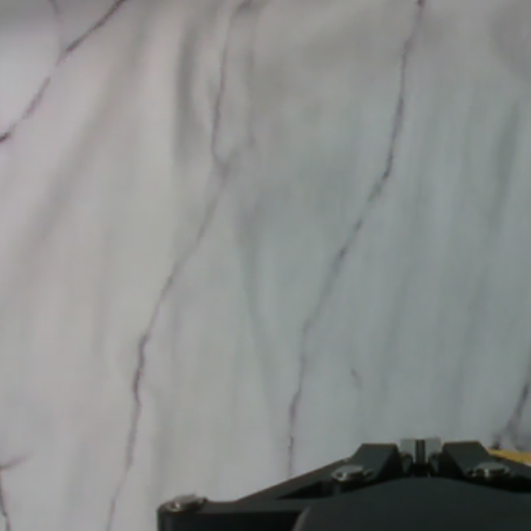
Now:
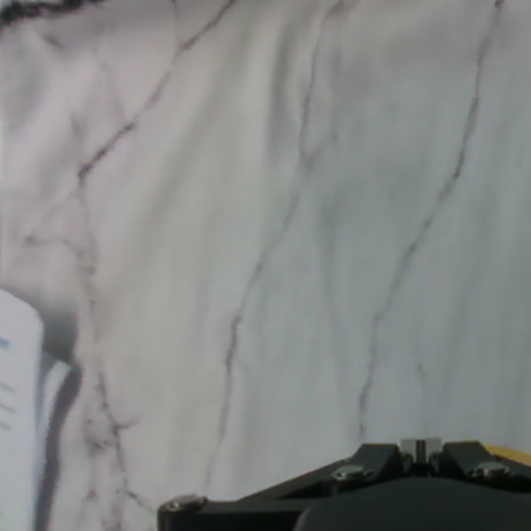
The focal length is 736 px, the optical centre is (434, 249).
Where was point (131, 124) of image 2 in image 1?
[6, 134]
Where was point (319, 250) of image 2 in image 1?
[238, 259]
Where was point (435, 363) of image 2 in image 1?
[370, 367]
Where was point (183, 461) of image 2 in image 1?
[88, 500]
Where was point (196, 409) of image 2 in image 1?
[101, 441]
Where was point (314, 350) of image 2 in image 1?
[237, 365]
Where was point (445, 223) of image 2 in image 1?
[374, 224]
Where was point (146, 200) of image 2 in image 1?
[27, 215]
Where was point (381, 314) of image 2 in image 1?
[310, 321]
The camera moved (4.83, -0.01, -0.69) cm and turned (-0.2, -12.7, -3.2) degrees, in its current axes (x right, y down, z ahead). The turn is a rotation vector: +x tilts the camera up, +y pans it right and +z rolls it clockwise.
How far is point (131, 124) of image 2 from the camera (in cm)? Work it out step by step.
Same point in image 1: (6, 134)
Lens distortion: small
Without the rotation = (6, 134) rotated by (0.2, 12.7, 3.2) degrees = (208, 125)
Shift in x = 208 - 131 = 77 px
Pixels from centre = 208 - 434 = -226 px
Depth = (focal length * move right - pixels from centre * move ahead) / shift = (736 * 4.83 - (-226) * (-0.69)) / 77 = (3554.88 - 155.94) / 77 = 3398.94 / 77 = 44.1 cm
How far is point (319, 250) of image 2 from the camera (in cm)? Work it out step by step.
Same point in image 1: (238, 259)
Lens distortion: small
Without the rotation = (238, 259) rotated by (0.2, 12.7, 3.2) degrees = (405, 250)
Shift in x = 405 - 319 = 86 px
Pixels from centre = 405 - 434 = -29 px
Depth = (focal length * move right - pixels from centre * move ahead) / shift = (736 * 4.83 - (-29) * (-0.69)) / 86 = (3554.88 - 20.01) / 86 = 3534.87 / 86 = 41.1 cm
